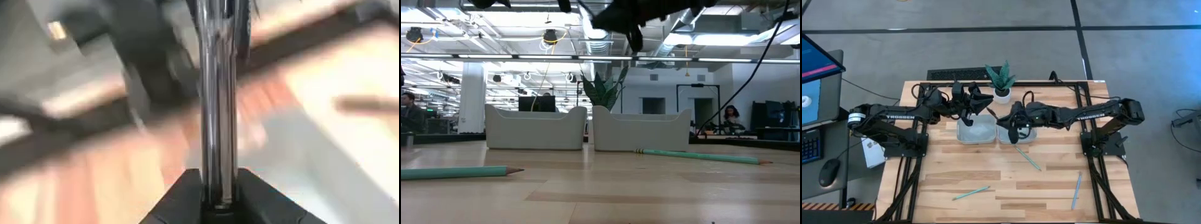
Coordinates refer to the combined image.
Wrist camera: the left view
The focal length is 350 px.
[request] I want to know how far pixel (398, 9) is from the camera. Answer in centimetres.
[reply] About 55.9 centimetres.
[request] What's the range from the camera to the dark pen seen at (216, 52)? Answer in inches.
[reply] About 3.5 inches.
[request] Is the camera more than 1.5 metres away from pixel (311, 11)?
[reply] Nope.
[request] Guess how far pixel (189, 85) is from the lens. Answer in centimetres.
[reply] About 55.4 centimetres.
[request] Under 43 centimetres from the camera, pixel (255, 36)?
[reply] Nope.
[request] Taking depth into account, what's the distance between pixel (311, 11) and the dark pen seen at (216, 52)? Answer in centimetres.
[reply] About 60.7 centimetres.
